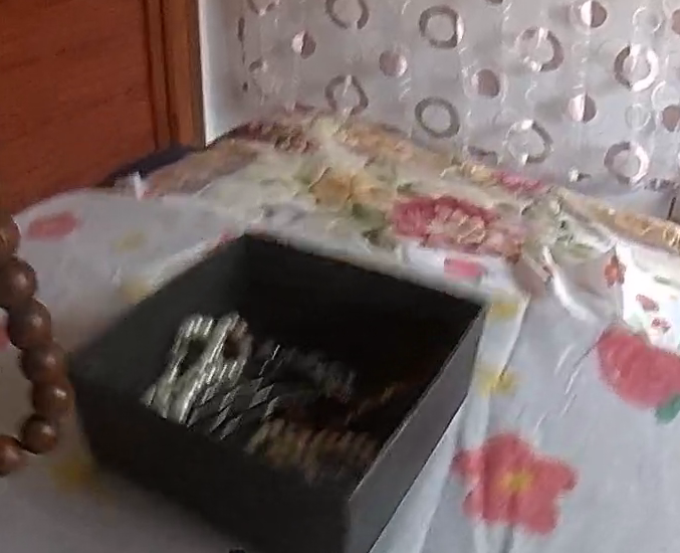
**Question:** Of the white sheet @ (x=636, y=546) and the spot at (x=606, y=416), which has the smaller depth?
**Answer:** the white sheet @ (x=636, y=546)

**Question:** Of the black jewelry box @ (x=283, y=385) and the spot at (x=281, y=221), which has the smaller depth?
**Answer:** the black jewelry box @ (x=283, y=385)

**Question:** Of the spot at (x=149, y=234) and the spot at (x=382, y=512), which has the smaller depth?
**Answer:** the spot at (x=382, y=512)

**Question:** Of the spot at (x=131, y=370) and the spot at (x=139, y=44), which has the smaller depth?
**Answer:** the spot at (x=131, y=370)

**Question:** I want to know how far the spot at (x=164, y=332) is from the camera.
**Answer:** 272 mm

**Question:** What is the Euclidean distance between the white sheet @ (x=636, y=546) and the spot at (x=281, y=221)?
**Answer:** 907 mm

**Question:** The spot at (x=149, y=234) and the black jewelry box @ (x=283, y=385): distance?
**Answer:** 220 mm

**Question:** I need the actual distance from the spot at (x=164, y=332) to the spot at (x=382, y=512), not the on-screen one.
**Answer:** 128 mm

